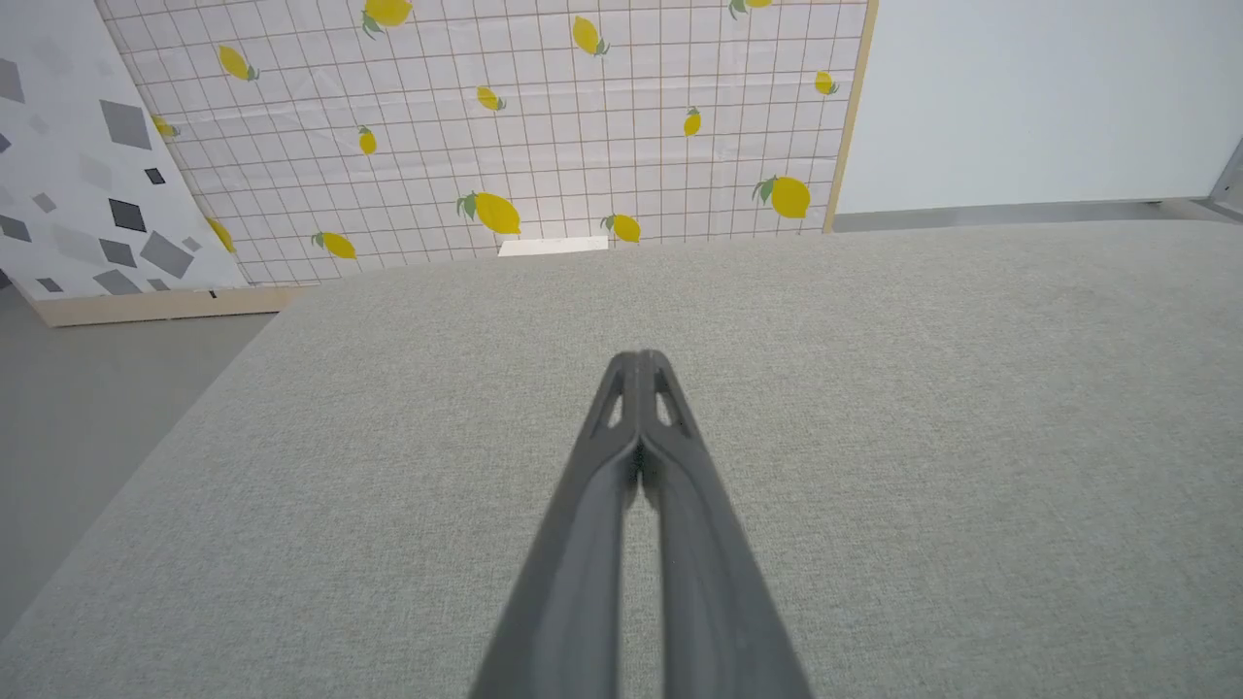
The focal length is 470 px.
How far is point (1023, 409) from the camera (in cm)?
26.6
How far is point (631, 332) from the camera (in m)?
0.342
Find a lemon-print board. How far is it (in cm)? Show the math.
Location: (420, 127)
Endpoints: (165, 142), (843, 142)
Apparent span = 843 - 165 = 678 px
Physical span ≈ 124.9 cm
Distance from the camera = focal length * physical span / apparent span = 470 * 124.9 / 678 = 86.6 cm
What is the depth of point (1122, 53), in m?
0.974
